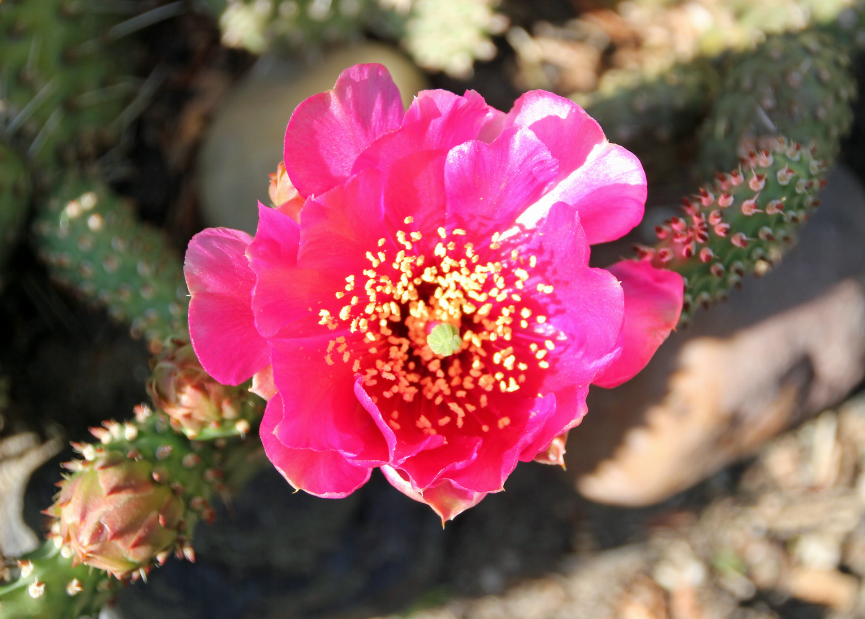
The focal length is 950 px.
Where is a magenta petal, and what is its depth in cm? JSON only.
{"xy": [574, 303], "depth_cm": 15.9}
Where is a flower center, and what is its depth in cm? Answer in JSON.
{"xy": [442, 328], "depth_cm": 16.1}
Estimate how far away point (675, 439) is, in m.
0.23
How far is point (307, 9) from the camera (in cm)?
23.4
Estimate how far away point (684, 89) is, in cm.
22.9
